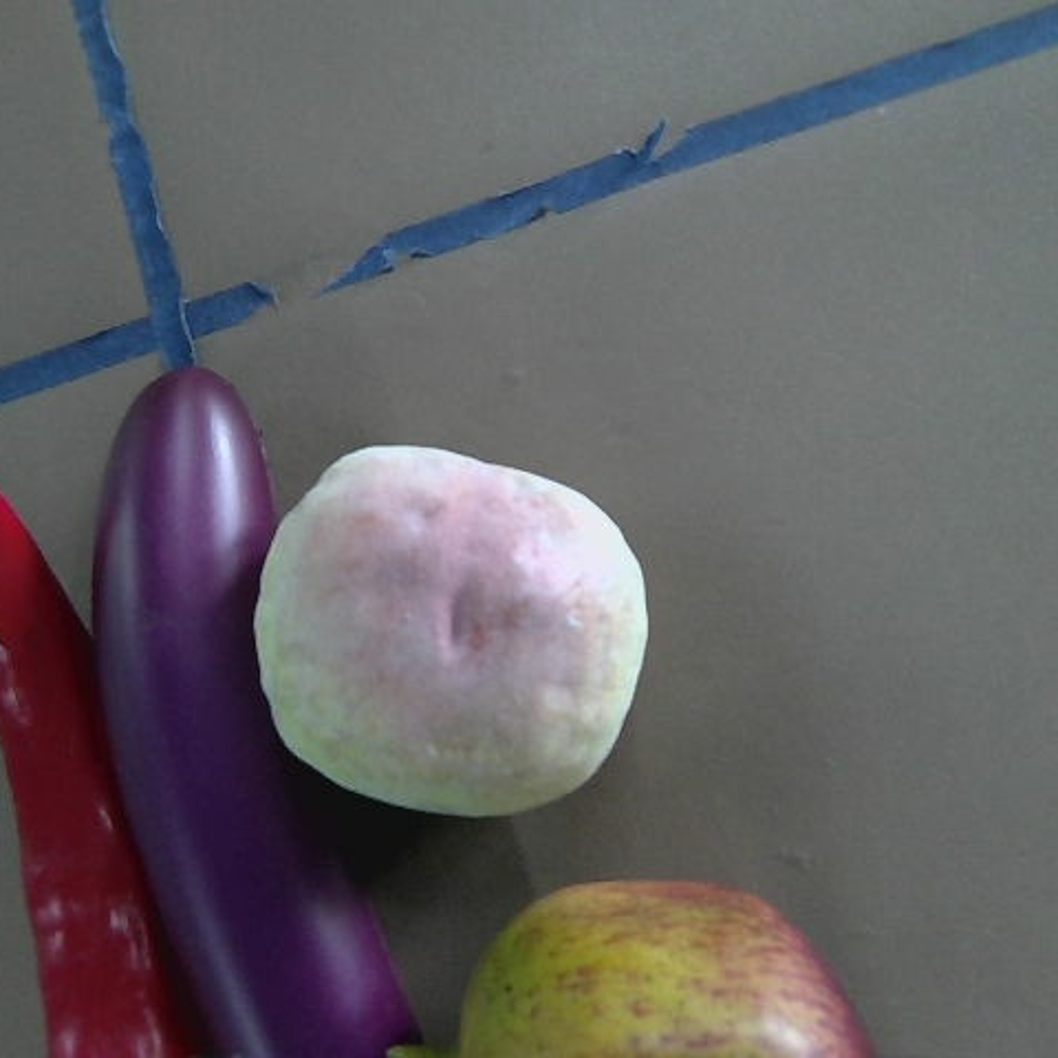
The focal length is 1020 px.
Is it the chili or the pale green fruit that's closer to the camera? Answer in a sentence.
Of the two, the chili and the pale green fruit, the one nearest the camera is the pale green fruit.
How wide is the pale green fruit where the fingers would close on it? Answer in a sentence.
The physical width of the pale green fruit comes out to 7.4 cm.
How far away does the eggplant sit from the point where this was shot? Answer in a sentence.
In this image, the depth of the eggplant is roughly 21.3 cm.
